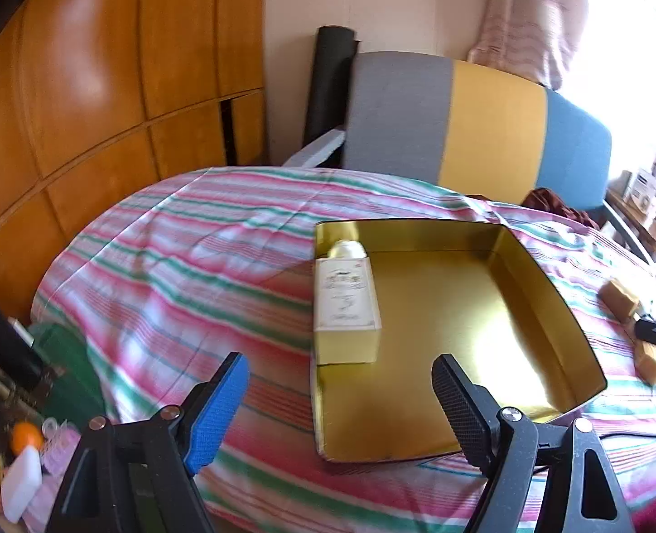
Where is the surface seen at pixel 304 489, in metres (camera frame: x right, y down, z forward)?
(-0.020, 0.167, 0.159)

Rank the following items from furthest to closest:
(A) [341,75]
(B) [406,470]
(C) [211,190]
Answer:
1. (A) [341,75]
2. (C) [211,190]
3. (B) [406,470]

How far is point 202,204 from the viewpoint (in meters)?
0.513

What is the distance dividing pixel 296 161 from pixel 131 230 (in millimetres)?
455

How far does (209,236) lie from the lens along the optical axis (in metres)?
0.421

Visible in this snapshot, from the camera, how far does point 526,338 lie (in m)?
0.257

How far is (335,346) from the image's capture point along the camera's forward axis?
224 millimetres

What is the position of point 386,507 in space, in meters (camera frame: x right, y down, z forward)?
(0.041, 0.177, 0.144)

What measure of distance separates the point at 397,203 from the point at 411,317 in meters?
0.264

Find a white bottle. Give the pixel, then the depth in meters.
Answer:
(345, 295), 0.244 meters

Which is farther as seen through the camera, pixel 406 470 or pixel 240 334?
pixel 240 334

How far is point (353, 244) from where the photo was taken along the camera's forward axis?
0.337 meters

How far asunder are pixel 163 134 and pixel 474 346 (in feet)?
3.228

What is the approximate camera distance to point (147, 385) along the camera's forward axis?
0.220 metres

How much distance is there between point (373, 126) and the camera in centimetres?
93.8

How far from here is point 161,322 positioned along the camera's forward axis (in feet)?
0.935

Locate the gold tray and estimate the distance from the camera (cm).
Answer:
[541,289], 26.8 cm

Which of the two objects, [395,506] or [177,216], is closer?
[395,506]

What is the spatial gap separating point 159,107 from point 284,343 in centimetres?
86.4
